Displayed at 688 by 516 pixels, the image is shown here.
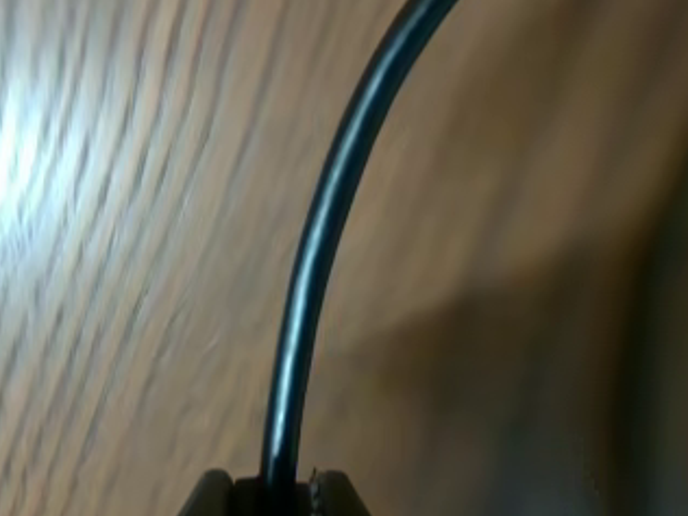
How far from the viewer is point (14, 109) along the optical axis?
4.97 inches

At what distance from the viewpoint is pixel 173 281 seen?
13.5 centimetres

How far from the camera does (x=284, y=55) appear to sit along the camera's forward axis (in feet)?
0.427

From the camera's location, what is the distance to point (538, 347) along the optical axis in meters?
0.146

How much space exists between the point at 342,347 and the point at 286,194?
32mm

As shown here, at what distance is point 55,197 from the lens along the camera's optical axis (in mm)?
130

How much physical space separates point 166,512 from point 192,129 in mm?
78

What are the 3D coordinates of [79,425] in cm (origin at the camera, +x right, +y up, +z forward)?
(-5.4, -3.4, 13.8)

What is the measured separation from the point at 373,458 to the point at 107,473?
5.5cm

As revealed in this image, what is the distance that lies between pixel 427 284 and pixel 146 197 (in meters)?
0.057

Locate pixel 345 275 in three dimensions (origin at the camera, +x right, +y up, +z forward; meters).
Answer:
(0.000, -0.003, 0.139)

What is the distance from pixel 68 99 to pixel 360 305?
0.223 feet

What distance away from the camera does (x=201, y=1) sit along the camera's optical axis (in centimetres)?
12.7

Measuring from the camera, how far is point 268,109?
0.132 m

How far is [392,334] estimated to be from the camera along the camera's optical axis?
0.466 feet

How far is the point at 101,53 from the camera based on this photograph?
126mm

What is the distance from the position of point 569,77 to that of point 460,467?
0.263 ft

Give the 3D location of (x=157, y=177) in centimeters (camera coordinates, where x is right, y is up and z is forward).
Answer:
(-3.5, 1.5, 13.1)
